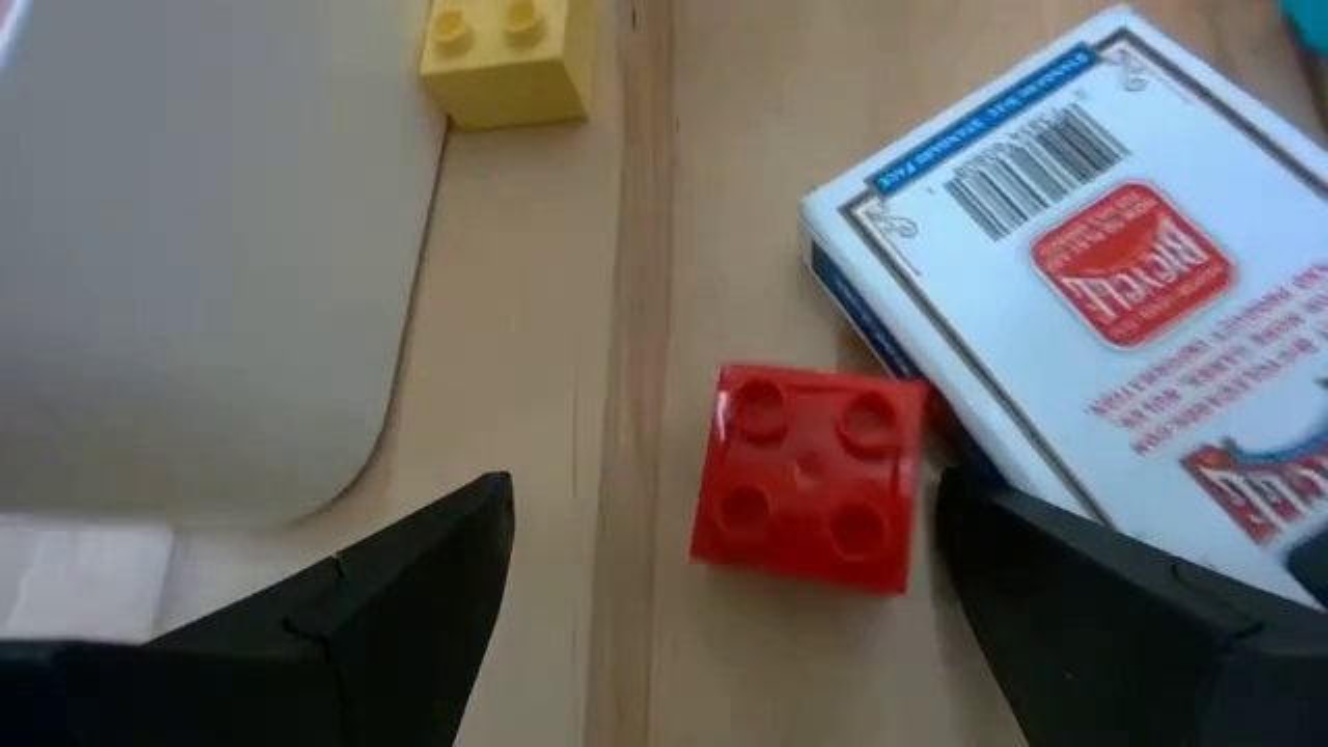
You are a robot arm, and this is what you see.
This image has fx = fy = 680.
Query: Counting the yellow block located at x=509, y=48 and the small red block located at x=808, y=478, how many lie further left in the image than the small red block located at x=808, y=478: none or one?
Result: One.
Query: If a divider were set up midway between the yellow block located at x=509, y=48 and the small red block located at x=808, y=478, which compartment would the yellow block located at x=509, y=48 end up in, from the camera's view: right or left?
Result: Left.
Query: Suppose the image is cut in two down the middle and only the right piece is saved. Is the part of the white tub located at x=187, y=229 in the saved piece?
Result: No.
